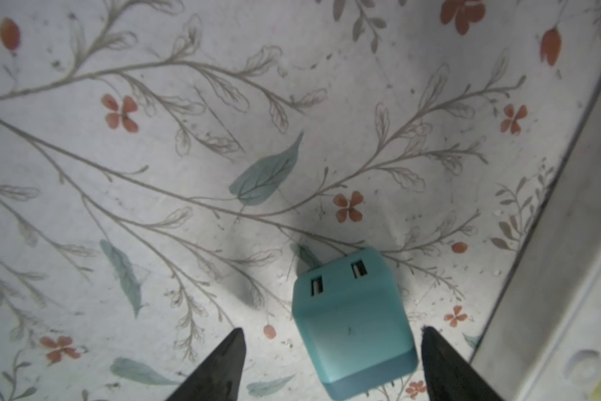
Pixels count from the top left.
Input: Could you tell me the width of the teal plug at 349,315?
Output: Probably around 3.9 centimeters.
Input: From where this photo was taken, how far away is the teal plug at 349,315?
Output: 8.5 centimeters from the camera.
